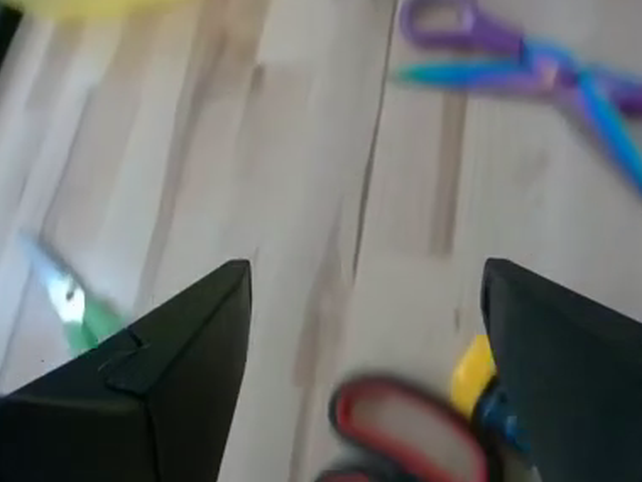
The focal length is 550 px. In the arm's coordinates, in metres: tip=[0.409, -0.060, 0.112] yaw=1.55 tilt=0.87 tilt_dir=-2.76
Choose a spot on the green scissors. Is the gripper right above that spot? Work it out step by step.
Green scissors: pixel (90, 320)
Going straight down, the gripper lands at: (467, 344)
Gap right in the picture ≈ -0.209 m
Gap up in the picture ≈ 0.030 m
Picture right, in the arm's axes = (cos(yaw), sin(yaw)) = (cos(1.55), sin(1.55)) = (0.021, 1.000)
Picture up, in the arm's axes = (-sin(yaw), cos(yaw)) = (-1.000, 0.021)
Move = gap right * picture right + gap up * picture up = -0.209 * (0.021, 1.000) + 0.030 * (-1.000, 0.021) = (-0.034, -0.208) m
Target = tip + move = (0.409, -0.060) + (-0.034, -0.208) = (0.375, -0.268) m
Length of the move = sqrt((-0.034)^2 + (-0.208)^2) = 0.211 m
Lined up (within 0.02 m)? 0.211 >= 0.02, so no
